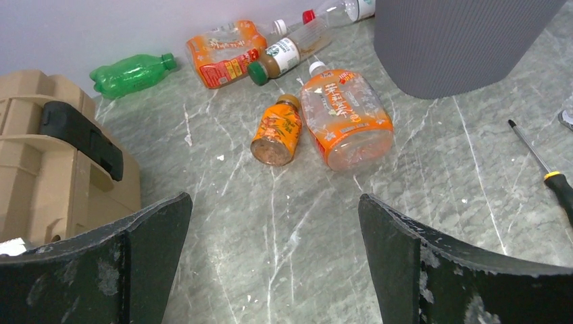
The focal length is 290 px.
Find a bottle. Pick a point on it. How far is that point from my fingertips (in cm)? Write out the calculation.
Where the fingertips would meet: pixel (273, 198), depth ≈ 14.9 cm
Bottle: pixel (346, 118), depth ≈ 39.7 cm
Ahead = object depth - fingertip depth = 39.7 - 14.9 = 24.8 cm
Right of the fingertips ≈ 8.9 cm
Down from the fingertips ≈ -7.9 cm
Total distance = √(ahead² + right² + down²) = √(24.8² + 8.9² + (-7.9)²) = 27.5 cm
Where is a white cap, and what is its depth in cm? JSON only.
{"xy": [317, 64], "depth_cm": 49.4}
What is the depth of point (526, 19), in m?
0.36
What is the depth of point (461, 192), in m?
0.39
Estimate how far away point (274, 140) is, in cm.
40.5
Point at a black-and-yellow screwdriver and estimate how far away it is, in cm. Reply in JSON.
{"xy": [555, 181], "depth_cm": 36.4}
